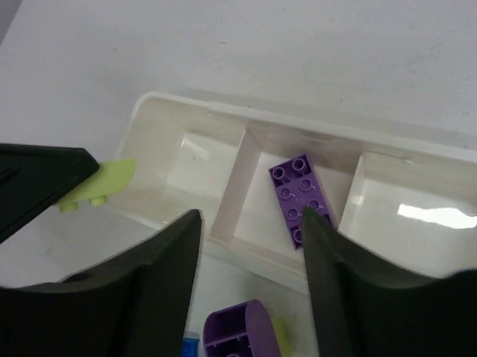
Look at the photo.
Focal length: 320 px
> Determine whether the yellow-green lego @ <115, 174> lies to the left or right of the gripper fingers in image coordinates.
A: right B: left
B
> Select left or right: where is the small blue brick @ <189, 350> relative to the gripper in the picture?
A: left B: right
A
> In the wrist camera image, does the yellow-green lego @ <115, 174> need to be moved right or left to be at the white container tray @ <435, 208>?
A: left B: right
B
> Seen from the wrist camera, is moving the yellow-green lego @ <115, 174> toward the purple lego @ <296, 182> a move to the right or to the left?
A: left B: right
B
